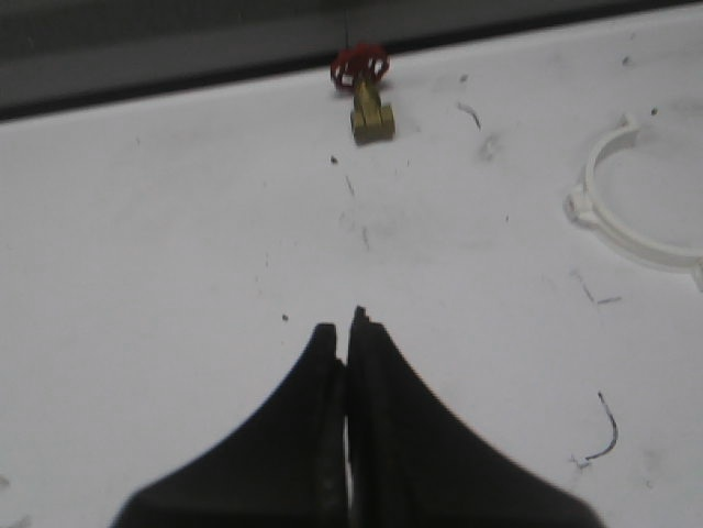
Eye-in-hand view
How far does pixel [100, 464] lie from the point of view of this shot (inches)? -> About 12.7 in.
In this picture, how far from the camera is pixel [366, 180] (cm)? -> About 43.8 cm.
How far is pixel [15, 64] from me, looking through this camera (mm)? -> About 457 mm.
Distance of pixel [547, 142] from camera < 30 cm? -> No.
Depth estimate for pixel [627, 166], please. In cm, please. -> About 43.1 cm.
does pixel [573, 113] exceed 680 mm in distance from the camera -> No.
